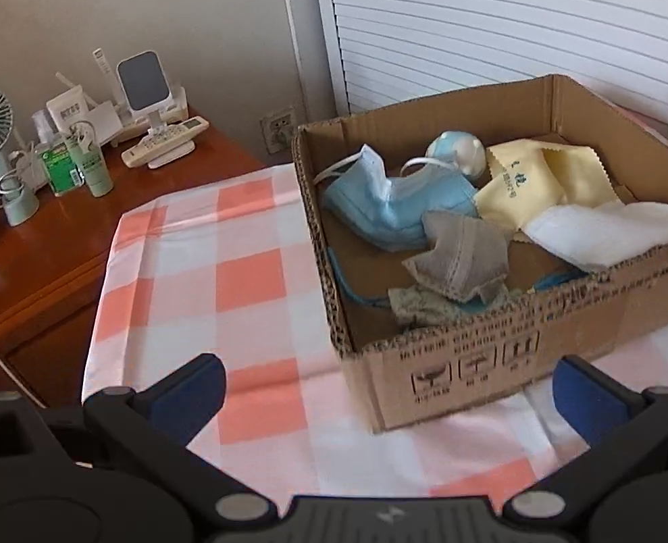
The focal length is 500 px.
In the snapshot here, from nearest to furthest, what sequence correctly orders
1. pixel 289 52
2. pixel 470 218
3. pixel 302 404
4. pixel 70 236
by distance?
pixel 302 404 → pixel 470 218 → pixel 70 236 → pixel 289 52

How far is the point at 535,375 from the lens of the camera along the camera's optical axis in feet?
0.87

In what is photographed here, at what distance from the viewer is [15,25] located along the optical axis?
66.8cm

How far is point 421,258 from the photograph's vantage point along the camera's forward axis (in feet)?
0.96

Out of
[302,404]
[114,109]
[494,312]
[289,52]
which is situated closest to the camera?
[494,312]

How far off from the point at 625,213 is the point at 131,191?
59.4cm

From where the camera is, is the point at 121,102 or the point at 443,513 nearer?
the point at 443,513

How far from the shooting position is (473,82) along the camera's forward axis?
0.71 metres

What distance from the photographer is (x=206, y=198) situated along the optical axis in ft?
1.59

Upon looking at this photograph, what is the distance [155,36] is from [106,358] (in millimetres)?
713

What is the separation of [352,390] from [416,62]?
71.1 cm

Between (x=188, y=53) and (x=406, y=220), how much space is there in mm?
754

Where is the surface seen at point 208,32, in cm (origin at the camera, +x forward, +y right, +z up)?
(88.5, -25.6, 45.9)

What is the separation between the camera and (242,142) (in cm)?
106.3

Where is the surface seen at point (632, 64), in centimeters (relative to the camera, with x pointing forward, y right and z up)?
(46.6, 33.7, 23.5)

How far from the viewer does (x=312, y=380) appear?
31.1cm

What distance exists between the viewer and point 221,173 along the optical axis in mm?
640

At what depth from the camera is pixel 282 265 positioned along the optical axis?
39.5cm

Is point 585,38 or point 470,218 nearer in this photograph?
point 470,218

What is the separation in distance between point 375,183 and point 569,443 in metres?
0.21

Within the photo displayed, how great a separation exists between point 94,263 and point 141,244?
14.9 centimetres

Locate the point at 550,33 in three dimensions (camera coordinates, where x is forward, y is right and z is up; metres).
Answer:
(0.544, 0.269, 0.301)

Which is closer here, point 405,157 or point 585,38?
point 405,157
